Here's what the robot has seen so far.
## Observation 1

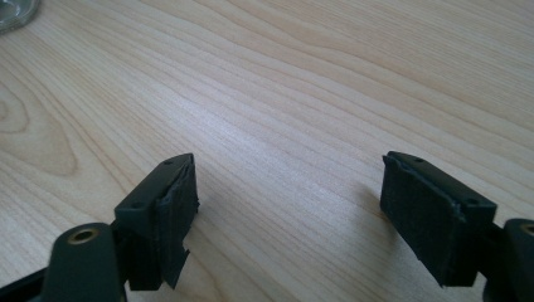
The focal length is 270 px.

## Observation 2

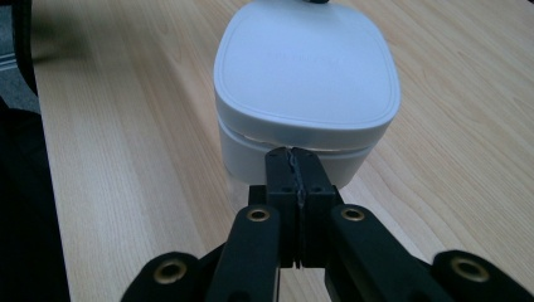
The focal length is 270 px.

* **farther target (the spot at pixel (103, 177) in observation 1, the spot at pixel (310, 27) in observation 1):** the spot at pixel (310, 27) in observation 1
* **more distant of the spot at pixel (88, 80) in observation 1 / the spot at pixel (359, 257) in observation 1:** the spot at pixel (88, 80) in observation 1
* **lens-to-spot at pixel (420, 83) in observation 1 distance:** 0.14 metres
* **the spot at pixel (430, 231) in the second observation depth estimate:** 0.20 metres
